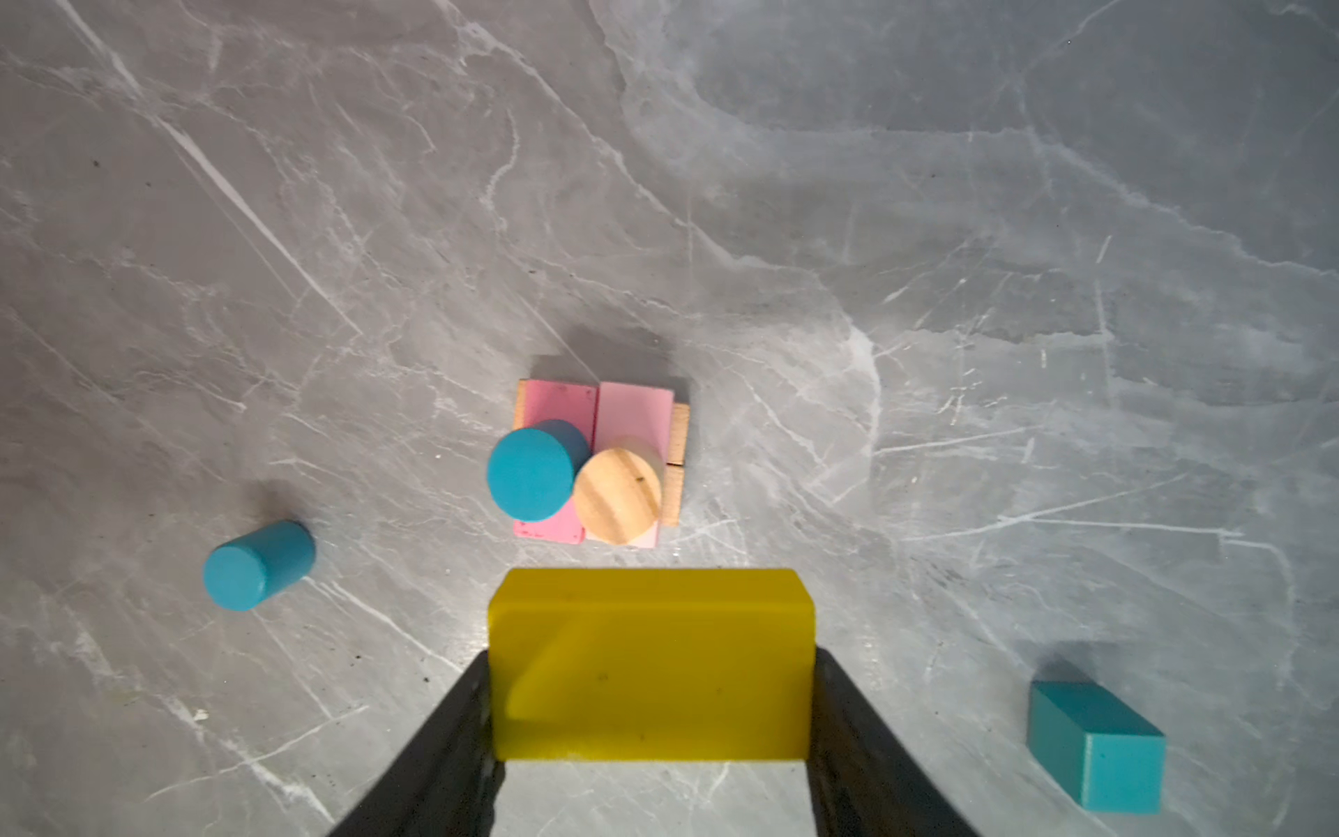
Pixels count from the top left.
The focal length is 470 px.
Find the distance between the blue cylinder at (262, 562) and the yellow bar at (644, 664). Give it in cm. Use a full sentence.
The distance separating the blue cylinder at (262, 562) and the yellow bar at (644, 664) is roughly 20.4 centimetres.
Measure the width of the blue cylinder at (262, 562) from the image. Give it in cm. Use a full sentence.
Edge to edge, the blue cylinder at (262, 562) spans 2.7 centimetres.
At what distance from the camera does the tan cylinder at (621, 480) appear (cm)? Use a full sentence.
The distance between the lens and the tan cylinder at (621, 480) is 15.5 centimetres.
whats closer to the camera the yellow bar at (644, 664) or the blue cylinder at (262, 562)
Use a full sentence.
The nearer to the camera, of the yellow bar at (644, 664) and the blue cylinder at (262, 562), is the yellow bar.
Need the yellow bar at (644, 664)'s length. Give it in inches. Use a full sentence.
The true length of the yellow bar at (644, 664), not its pixel size, is 2.4 inches.
